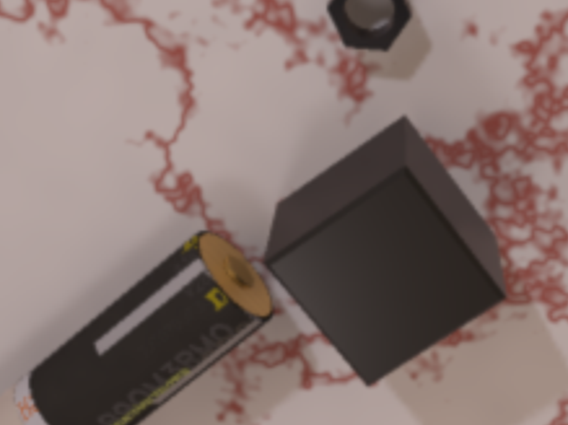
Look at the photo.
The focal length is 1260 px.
What's the depth to the battery @ (107, 379)? No need to be exact. Answer: I'd estimate 23 centimeters.
Quick check: how far is the point at (55, 203) from the nut @ (359, 34)? No need to be exact. Answer: 7 centimeters
what is distance of the block @ (385, 252) to the camera
No need to be exact. Answer: Somewhere near 21 centimeters.
So how far is the battery @ (107, 379) from the block @ (385, 252)? No need to be exact. Answer: My estimate is 6 centimeters.
How far is the point at (79, 397) to the point at (203, 338)? No need to be exact. Answer: The distance is about 3 centimeters.
